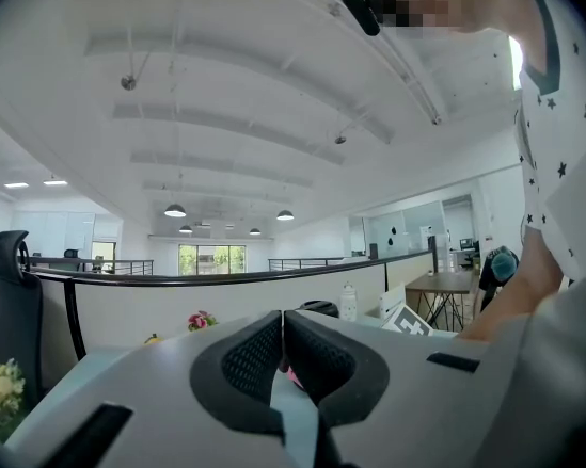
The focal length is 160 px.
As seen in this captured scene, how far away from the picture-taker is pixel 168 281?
18.69 inches

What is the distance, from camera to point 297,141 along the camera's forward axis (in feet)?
11.672

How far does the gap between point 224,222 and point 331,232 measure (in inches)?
162.32

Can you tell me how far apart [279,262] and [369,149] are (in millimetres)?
4947

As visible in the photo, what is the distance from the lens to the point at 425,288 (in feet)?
3.923

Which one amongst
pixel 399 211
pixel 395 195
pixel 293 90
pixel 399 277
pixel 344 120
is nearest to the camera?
pixel 399 277

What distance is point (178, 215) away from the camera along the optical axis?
3.336m

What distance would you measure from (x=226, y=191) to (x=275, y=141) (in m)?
2.795

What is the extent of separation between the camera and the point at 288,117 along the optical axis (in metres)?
2.787

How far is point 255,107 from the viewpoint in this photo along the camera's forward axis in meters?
2.443

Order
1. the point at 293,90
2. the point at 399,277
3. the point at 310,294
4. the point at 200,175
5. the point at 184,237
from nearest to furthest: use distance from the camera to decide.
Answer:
the point at 310,294, the point at 399,277, the point at 293,90, the point at 200,175, the point at 184,237

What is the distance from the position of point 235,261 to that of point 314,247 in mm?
3007

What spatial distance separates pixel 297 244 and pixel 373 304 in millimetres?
4940

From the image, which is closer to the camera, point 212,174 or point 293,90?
point 293,90

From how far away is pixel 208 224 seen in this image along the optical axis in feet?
19.040

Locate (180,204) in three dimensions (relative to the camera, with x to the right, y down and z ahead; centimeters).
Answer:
(-421.5, -113.6, 520.8)

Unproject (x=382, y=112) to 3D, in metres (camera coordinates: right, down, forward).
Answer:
(1.781, -2.337, 2.489)

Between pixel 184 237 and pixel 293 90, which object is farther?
pixel 184 237

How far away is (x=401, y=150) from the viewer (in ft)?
10.243

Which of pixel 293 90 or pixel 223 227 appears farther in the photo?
pixel 223 227

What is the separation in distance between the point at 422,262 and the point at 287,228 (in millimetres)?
5099

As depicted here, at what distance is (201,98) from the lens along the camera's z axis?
2.016m

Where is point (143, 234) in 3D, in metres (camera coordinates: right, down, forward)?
(-5.427, 0.016, 4.497)
